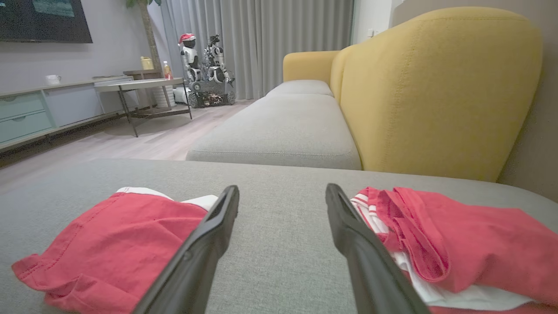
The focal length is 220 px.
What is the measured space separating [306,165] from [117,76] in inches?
114.46

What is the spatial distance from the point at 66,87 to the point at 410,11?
2689 millimetres

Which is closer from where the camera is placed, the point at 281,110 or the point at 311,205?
the point at 311,205

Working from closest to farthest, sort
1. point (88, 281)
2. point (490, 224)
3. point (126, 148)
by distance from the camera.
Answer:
point (88, 281)
point (490, 224)
point (126, 148)

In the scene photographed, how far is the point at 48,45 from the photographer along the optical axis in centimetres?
188.8

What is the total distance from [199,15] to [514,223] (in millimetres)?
4239

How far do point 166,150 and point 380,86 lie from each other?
5.115 ft

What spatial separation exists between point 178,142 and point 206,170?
1517 mm

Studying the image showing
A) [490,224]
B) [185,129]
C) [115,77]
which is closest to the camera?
[490,224]

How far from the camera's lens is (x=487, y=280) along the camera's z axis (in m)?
0.17

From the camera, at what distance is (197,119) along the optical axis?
2.52 m

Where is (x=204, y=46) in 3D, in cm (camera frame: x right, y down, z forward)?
(-121.2, -208.7, 345.6)

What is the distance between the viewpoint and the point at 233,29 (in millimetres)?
3313

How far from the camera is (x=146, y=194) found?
0.27 metres

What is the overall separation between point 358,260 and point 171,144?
193.5 centimetres

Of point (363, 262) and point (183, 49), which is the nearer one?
point (363, 262)

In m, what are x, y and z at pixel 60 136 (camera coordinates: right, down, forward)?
(-2.246, -0.396, 2.122)

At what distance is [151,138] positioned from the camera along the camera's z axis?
6.251ft

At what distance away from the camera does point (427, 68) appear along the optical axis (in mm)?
429

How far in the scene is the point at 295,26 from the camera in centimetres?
320.0

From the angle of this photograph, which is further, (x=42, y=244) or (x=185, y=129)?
(x=185, y=129)

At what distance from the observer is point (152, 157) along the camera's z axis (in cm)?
152.5

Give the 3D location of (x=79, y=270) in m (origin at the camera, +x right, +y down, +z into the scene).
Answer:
(-0.183, 0.088, 0.189)
